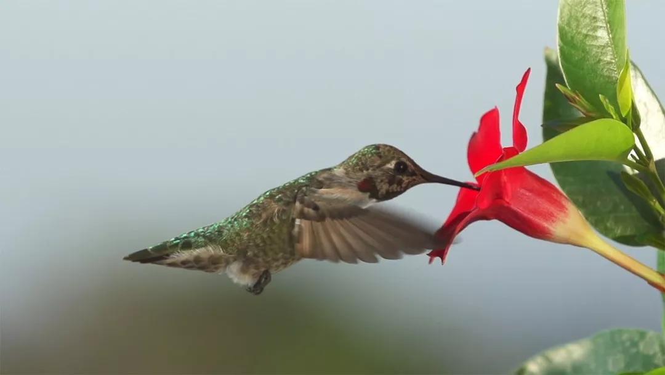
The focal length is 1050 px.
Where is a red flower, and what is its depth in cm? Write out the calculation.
Pixel: (510, 190)
Opposite edges: (473, 135), (555, 242)
Size in the image = √((555 - 473)² + (242 - 135)²) = 135 px
Real size ≈ 3.8 cm
Distance from the camera = focal length · real size / size in the image = 1050 · 3.8 / 135 = 29.6 cm
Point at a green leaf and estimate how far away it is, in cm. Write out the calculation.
Pixel: (576, 145)
Opposite edges: (475, 174), (632, 134)
Size in the image = √((632 - 475)² + (174 - 134)²) = 162 px
Real size ≈ 3.9 cm
Distance from the camera = focal length · real size / size in the image = 1050 · 3.9 / 162 = 25.3 cm
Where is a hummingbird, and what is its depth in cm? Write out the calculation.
Pixel: (310, 224)
Opposite edges: (124, 258), (473, 186)
Size in the image = √((473 - 124)² + (258 - 186)²) = 356 px
Real size ≈ 10.4 cm
Distance from the camera = focal length · real size / size in the image = 1050 · 10.4 / 356 = 30.7 cm
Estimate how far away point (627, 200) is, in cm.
33.1
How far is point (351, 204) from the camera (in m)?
0.301
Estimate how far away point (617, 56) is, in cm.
28.7
